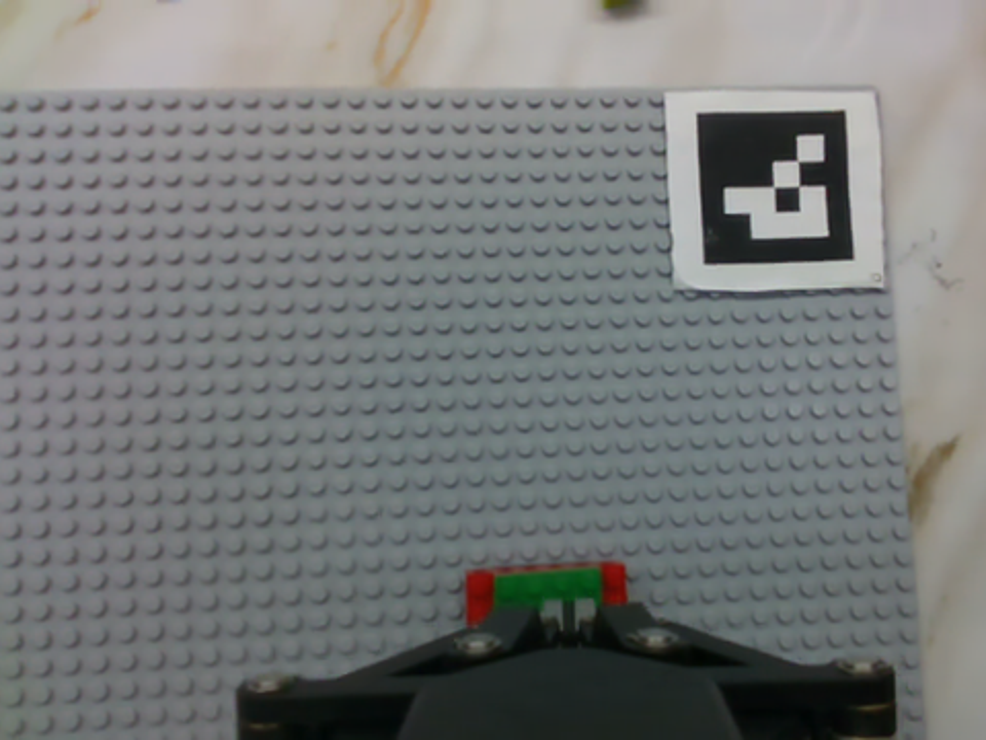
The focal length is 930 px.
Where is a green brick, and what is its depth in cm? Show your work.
Location: (524, 588)
Opposite edges: (495, 592), (601, 584)
Size in pixels = sqrt((601 - 495)^2 + (592 - 584)^2) = 106 px
True size: about 3.1 cm
Distance = focal length * true size / size in pixels = 930 * 3.1 / 106 = 27.2 cm
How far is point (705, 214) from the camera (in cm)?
30.1
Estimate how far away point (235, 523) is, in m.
0.278
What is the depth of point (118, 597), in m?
0.273
